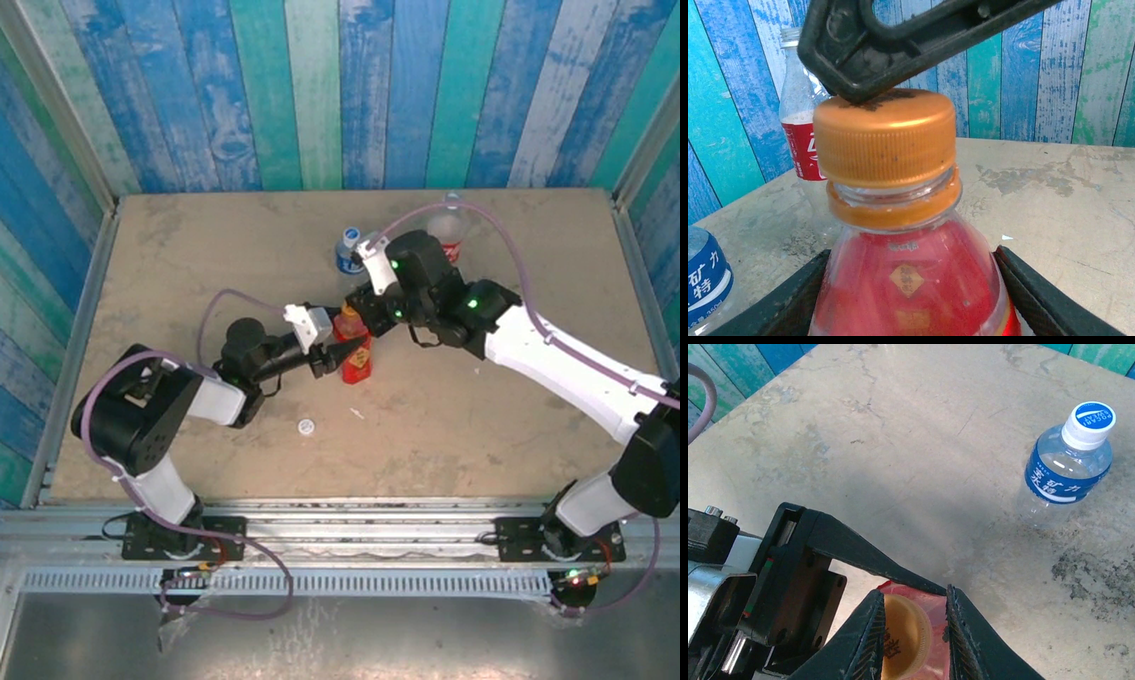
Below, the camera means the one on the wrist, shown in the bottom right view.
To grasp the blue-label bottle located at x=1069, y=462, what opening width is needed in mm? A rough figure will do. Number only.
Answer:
61
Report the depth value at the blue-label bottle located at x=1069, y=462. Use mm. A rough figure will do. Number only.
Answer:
223
